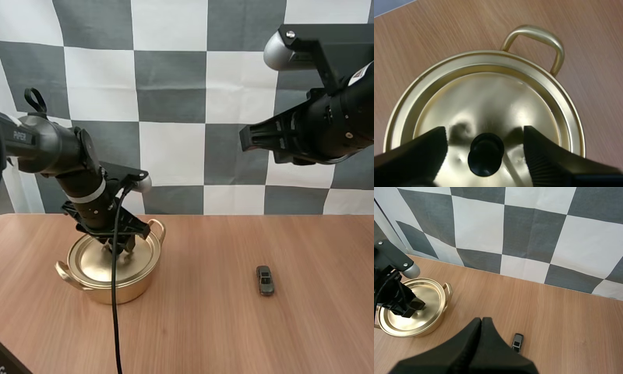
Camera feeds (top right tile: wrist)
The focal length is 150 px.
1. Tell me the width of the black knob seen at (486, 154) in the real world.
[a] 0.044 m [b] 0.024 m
b
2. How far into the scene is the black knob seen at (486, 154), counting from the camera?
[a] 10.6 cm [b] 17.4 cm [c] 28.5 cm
a
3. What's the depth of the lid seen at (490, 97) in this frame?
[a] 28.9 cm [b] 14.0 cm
b
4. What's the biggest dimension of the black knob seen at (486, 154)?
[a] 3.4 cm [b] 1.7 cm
a
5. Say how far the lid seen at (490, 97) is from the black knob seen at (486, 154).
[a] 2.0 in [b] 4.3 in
a
